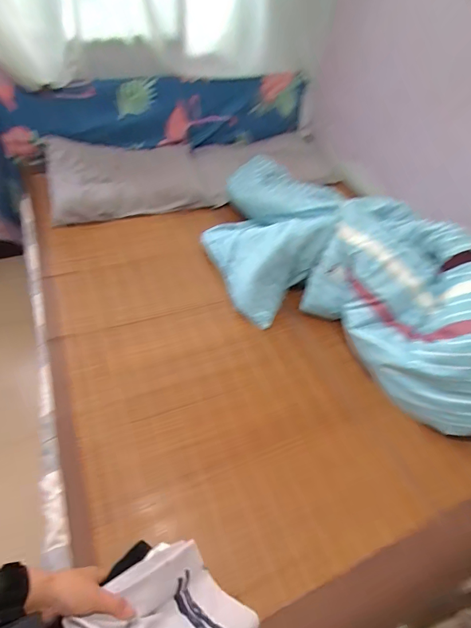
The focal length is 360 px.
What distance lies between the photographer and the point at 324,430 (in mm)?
922

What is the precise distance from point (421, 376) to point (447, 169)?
4.620 ft

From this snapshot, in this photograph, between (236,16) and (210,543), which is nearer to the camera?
(210,543)

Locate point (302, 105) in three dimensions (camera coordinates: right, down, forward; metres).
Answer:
(0.379, -1.175, 1.997)

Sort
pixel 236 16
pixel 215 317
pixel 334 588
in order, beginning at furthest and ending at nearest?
pixel 236 16, pixel 215 317, pixel 334 588

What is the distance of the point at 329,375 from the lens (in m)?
1.043

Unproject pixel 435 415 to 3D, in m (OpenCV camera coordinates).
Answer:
(0.517, 0.262, 0.916)

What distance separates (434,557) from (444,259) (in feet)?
2.452

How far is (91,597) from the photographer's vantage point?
446 mm

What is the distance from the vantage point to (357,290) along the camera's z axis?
3.521 feet

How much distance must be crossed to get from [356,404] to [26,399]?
1246 mm

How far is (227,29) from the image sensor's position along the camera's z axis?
1444 mm

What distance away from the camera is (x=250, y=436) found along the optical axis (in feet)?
2.963

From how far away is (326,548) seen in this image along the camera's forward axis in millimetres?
747

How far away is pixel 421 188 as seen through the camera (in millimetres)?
1938

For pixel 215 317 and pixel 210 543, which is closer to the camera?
pixel 210 543

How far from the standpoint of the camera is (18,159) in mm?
1607

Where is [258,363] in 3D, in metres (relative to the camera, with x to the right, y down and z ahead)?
(0.068, 0.145, 1.041)

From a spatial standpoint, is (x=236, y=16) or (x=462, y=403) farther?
(x=236, y=16)

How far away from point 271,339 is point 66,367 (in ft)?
1.990

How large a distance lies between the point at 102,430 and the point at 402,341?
818 millimetres

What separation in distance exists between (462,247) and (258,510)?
88.6 cm

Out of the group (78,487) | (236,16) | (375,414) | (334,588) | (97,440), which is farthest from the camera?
(236,16)
